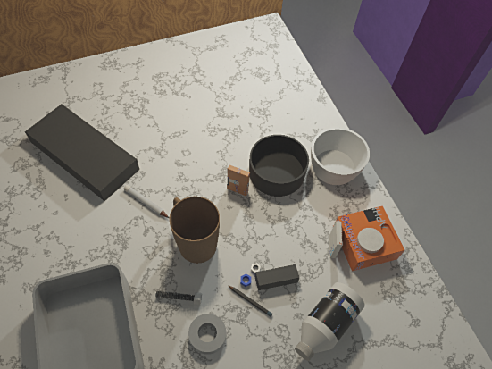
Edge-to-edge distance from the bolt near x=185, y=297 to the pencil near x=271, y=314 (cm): 5
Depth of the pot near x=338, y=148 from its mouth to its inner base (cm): 6
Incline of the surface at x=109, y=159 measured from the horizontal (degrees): 0
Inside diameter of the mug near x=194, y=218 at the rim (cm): 8
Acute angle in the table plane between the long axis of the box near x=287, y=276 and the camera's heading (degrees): 73
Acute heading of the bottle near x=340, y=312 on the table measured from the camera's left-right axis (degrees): 49
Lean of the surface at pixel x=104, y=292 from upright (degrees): 90
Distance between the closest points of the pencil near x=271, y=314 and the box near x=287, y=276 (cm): 2
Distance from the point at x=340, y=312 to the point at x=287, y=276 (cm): 11
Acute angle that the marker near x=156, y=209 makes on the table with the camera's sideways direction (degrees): 36
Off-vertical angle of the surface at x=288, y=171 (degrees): 90
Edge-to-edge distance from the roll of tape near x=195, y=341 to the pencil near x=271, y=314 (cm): 6
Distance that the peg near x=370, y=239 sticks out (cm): 1
